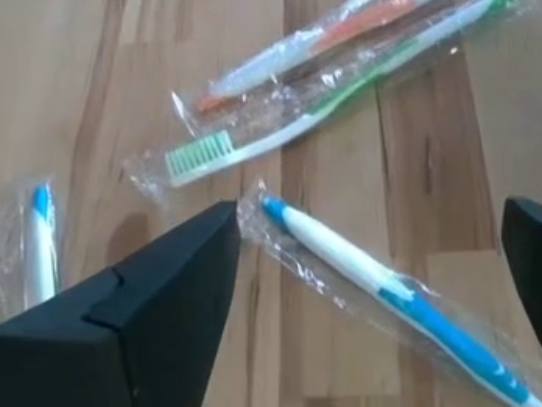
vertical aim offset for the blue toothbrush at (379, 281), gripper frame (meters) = down 0.063
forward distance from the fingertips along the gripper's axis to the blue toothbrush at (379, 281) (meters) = 0.061
